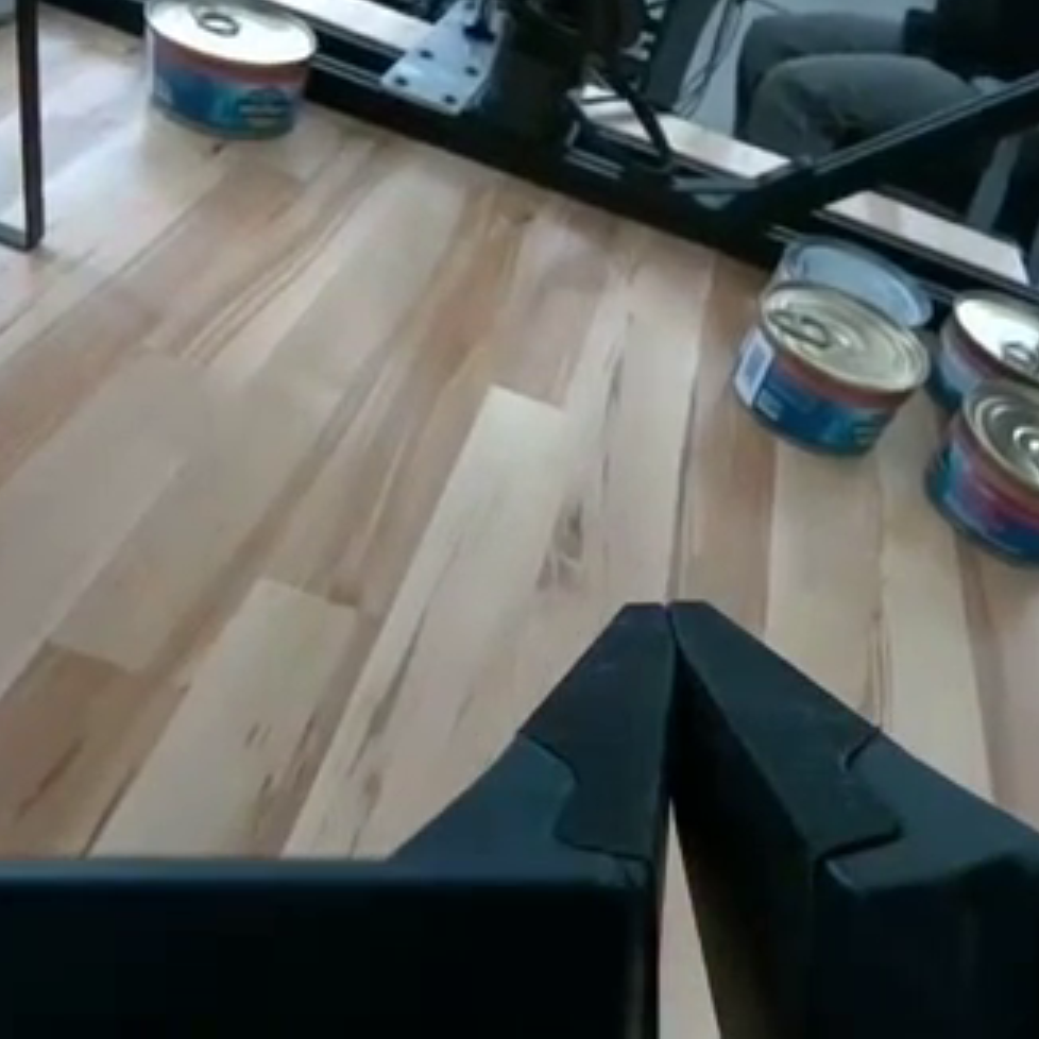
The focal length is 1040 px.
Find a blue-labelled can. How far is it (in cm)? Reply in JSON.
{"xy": [231, 49], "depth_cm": 52.6}
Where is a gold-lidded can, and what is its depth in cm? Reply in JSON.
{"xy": [1031, 479], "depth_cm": 44.8}
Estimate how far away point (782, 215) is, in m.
0.605
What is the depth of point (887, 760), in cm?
7.0
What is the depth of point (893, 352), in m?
0.499
